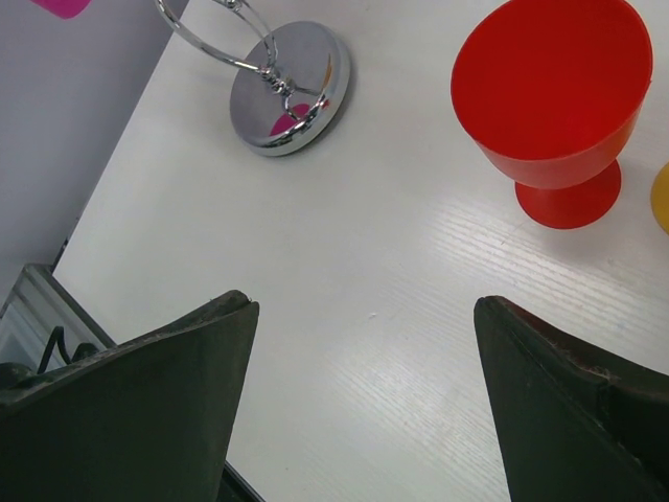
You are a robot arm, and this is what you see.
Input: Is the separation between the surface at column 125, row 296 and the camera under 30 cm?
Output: Nope.
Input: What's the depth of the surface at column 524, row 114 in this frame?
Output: 24.0 cm.
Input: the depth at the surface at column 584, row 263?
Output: 31.2 cm.
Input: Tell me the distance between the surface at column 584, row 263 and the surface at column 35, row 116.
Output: 65.6 cm.
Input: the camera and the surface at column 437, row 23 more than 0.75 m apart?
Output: Nope.
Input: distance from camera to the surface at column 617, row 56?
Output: 18.8 cm.
